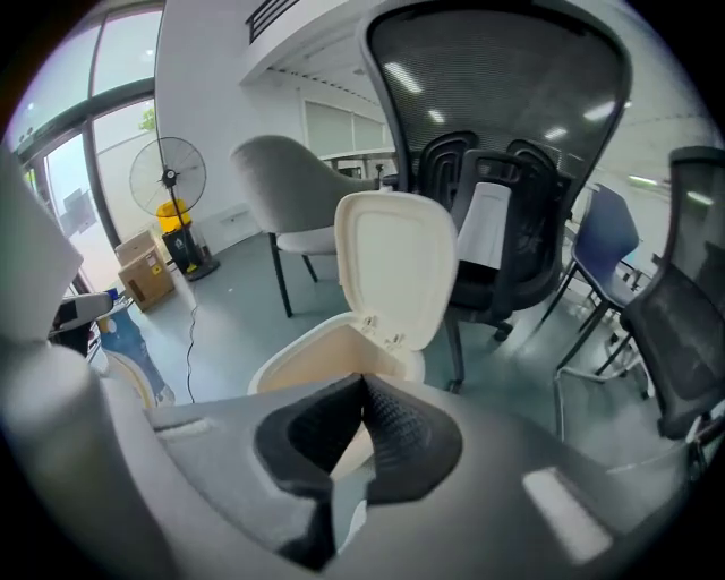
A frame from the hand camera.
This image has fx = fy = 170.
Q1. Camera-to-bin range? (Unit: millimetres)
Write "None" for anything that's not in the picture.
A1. Measured from the camera, the bin is 333 mm away.

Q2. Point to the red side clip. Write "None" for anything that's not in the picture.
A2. None

